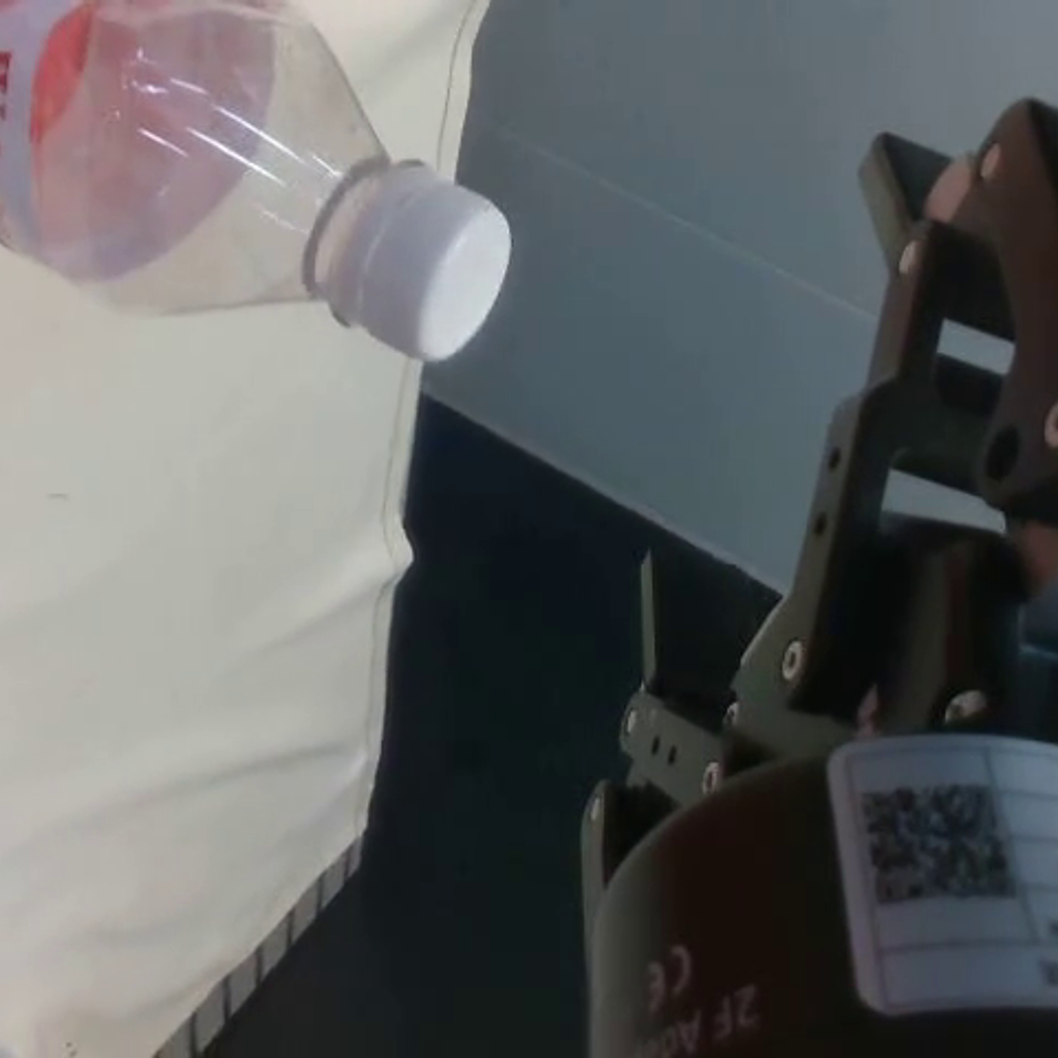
In the real world, how wide is the white cap, in centimeters? Round it. Answer: roughly 3 centimetres
So how far away from us is the white cap in this picture, in centimeters? Round it. Answer: roughly 23 centimetres
